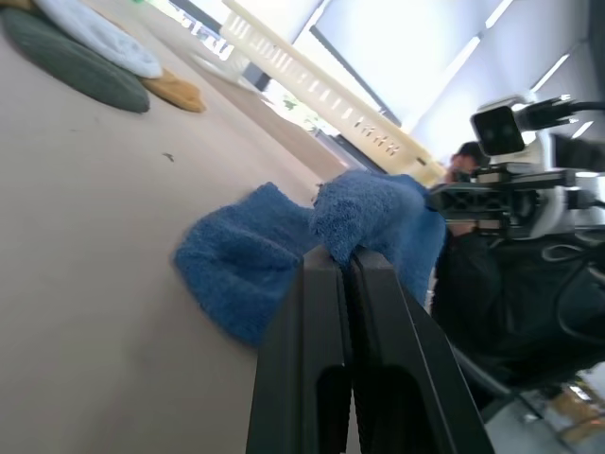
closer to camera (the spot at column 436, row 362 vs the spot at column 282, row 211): the spot at column 436, row 362
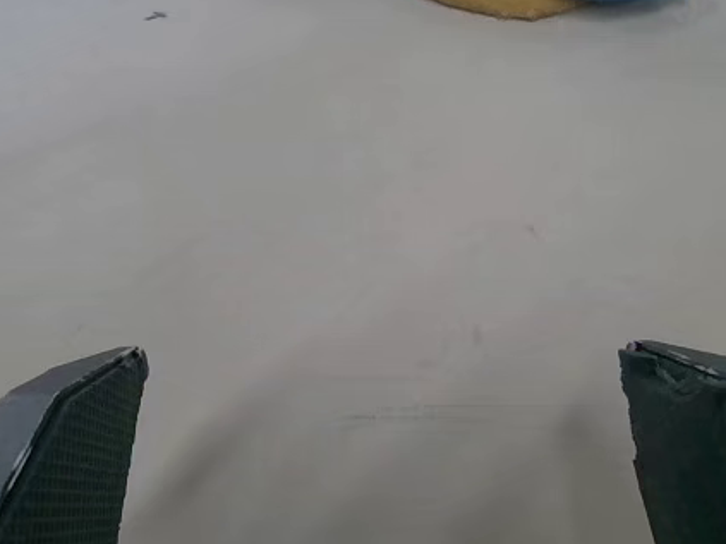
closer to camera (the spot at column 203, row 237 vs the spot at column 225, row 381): the spot at column 225, row 381
